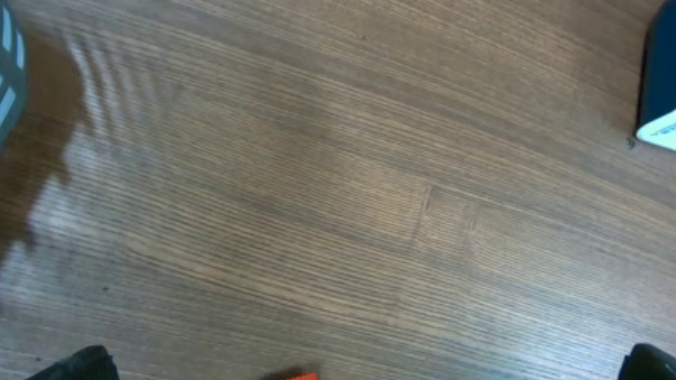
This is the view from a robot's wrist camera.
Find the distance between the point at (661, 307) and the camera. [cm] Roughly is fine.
36 centimetres
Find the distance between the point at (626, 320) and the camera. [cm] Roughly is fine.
35 centimetres
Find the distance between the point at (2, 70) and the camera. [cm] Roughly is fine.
24 centimetres
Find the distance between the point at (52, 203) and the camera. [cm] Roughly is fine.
28 centimetres
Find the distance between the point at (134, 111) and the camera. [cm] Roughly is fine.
29 centimetres
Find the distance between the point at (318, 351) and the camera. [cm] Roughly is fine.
30 centimetres
